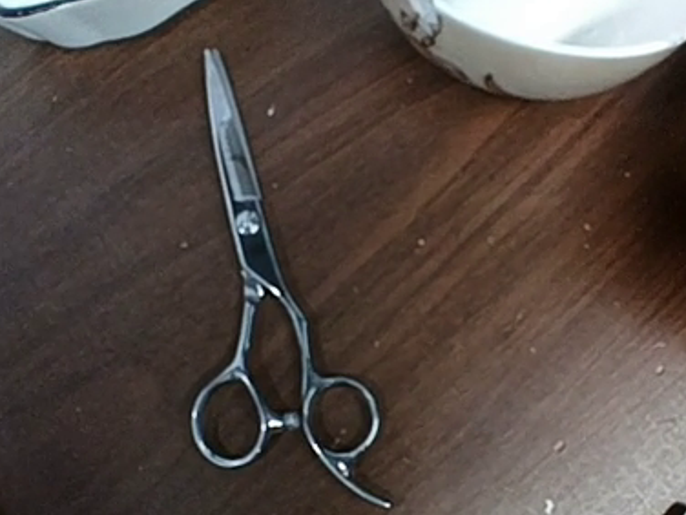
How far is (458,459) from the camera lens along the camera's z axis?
0.585 ft

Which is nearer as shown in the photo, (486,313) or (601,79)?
(601,79)

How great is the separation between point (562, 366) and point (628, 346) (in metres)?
0.02

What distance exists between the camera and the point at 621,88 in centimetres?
20.9

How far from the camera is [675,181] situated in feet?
0.65

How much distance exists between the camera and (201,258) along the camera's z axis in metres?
0.20

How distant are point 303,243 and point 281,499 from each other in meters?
0.08

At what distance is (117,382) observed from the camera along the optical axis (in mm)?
192

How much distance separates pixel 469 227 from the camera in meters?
0.20

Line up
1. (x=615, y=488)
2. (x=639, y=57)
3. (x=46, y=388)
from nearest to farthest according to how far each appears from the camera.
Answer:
(x=639, y=57) < (x=615, y=488) < (x=46, y=388)

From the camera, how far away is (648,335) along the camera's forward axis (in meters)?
0.18

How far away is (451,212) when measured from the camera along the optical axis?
0.653 ft

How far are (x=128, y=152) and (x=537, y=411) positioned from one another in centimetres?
16.6

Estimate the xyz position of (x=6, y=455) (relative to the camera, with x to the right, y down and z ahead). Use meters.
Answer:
(-0.120, 0.065, 0.187)

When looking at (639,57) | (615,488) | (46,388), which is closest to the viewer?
(639,57)

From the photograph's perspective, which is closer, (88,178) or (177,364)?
(177,364)

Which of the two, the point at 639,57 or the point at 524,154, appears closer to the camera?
the point at 639,57

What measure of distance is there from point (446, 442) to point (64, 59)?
20.6 centimetres

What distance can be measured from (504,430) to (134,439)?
119mm

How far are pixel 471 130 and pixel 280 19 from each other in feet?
0.28

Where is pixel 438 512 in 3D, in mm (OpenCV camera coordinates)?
(28, 77, 174)

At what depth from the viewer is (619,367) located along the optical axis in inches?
7.16

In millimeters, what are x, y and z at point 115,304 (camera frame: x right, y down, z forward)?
(-77, 14, 198)
